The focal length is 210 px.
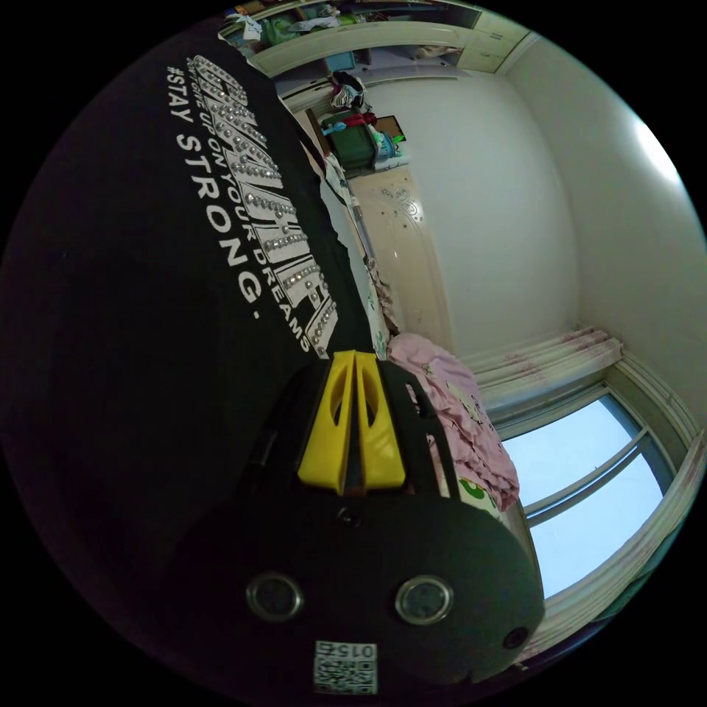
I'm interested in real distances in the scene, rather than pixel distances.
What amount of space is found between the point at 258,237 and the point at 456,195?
314.9 cm

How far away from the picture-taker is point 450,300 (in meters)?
2.90

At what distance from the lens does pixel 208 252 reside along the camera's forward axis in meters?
0.16

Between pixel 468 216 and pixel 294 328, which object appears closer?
pixel 294 328

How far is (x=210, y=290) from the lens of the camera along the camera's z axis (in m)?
0.16

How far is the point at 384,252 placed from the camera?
260.5 centimetres

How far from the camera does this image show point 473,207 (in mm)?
2128

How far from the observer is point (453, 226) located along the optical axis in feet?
7.64

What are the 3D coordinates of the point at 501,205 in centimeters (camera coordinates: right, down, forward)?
(206.7, -219.7, 201.6)

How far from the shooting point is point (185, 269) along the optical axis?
5.10 inches

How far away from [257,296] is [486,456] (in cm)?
188.1

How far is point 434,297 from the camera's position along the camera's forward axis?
290.7cm

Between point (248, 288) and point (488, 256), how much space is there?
3.39 metres

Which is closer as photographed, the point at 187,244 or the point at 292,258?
the point at 187,244

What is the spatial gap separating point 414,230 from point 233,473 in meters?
3.08

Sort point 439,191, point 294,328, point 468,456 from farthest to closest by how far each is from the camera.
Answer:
point 439,191 → point 468,456 → point 294,328

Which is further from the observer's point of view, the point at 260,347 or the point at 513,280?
the point at 513,280

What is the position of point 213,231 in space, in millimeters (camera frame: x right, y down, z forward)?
(-147, -134, 160)

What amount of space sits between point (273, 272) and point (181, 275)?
6.40 inches

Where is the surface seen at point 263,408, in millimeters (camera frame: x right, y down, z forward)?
(-98, 50, 206)

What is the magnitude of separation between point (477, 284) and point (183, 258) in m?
3.43

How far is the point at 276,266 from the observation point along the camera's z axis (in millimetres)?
288

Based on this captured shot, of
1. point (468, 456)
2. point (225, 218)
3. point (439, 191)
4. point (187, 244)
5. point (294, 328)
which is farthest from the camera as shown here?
point (439, 191)
